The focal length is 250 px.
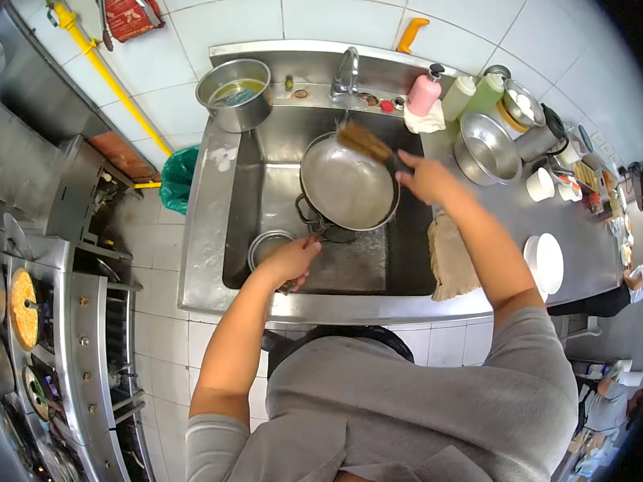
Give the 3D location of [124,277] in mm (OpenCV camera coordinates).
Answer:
(-1381, 260, 1328)

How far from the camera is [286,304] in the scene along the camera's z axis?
606 millimetres

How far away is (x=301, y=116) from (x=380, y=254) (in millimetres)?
588

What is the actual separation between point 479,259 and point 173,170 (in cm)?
120.0

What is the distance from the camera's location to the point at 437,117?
0.679m

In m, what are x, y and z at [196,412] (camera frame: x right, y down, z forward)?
(-0.177, 0.256, 0.266)

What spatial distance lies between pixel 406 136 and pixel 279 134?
1.516ft

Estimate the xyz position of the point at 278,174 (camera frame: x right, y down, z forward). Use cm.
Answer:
(-17.9, -28.3, 101.7)

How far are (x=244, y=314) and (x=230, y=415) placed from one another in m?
0.165

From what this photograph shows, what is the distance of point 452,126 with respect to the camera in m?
0.686

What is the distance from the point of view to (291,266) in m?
0.432

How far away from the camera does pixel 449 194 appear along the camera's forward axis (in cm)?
35.9

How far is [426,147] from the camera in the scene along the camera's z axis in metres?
0.641

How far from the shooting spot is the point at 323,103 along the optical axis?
0.660m

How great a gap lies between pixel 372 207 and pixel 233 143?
1.410ft

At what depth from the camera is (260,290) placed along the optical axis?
1.244ft

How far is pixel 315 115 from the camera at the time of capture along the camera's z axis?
820mm
